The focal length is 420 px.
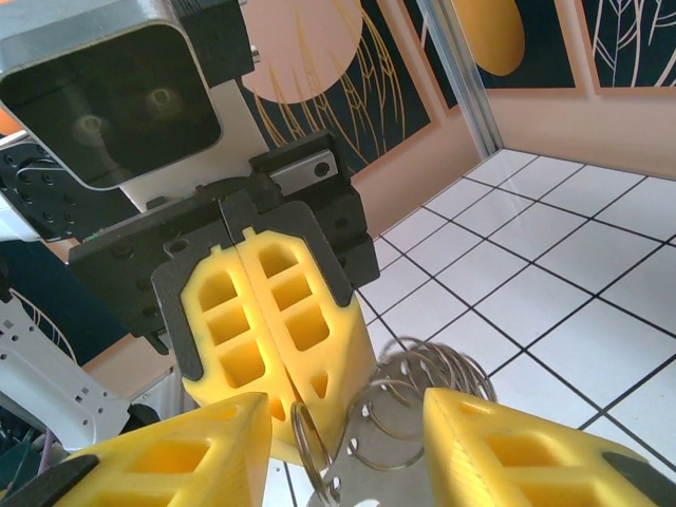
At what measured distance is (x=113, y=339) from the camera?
30.65 inches

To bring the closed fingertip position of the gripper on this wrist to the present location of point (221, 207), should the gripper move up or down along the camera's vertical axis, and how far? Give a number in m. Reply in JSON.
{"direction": "up", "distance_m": 0.051}

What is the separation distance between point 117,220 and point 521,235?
21.05 inches

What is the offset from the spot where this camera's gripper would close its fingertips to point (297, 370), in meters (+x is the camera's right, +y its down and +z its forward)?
(-0.012, -0.006, 0.013)

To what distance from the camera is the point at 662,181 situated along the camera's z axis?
532 mm

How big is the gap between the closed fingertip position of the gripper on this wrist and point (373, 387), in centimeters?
2.8

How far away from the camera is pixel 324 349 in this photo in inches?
4.29

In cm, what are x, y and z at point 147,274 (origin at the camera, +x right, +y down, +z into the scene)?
(-6.6, 0.6, 14.3)

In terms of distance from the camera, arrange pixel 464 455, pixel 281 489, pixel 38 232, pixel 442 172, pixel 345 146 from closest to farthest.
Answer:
1. pixel 464 455
2. pixel 38 232
3. pixel 281 489
4. pixel 345 146
5. pixel 442 172

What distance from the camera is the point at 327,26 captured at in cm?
71.1

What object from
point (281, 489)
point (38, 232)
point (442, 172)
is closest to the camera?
point (38, 232)

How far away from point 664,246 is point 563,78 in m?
0.30

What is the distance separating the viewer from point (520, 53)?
65.6 cm

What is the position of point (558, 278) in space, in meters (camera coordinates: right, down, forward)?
(0.267, 0.025, 0.503)

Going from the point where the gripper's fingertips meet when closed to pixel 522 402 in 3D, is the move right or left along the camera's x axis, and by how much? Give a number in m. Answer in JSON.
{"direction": "right", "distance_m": 0.179}

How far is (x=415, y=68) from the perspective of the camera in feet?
2.55

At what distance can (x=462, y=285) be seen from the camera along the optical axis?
58.0 cm

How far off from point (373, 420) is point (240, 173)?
0.333 ft

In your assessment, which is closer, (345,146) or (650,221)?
(650,221)

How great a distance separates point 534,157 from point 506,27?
219mm

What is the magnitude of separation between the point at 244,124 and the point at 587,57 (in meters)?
0.60

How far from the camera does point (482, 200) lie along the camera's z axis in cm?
71.9

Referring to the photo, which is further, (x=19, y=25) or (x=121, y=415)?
(x=121, y=415)

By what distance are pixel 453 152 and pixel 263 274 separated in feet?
2.66

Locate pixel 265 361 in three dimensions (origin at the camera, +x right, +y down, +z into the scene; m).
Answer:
(-0.019, 0.027, 0.108)

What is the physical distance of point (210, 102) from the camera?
113mm

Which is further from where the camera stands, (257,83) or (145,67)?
(257,83)
